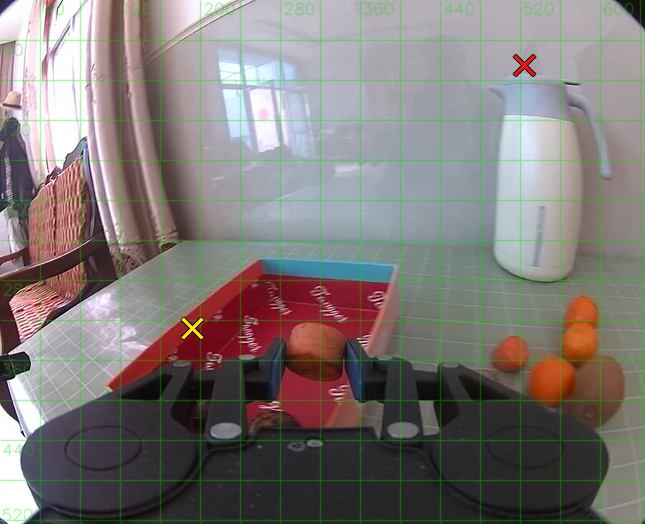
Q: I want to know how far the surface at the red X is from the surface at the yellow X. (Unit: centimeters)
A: Around 57.0 centimetres.
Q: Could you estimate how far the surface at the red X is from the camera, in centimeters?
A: Depth: 28.7 centimetres.
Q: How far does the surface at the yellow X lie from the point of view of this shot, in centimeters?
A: The camera is 26.2 centimetres from the surface at the yellow X.
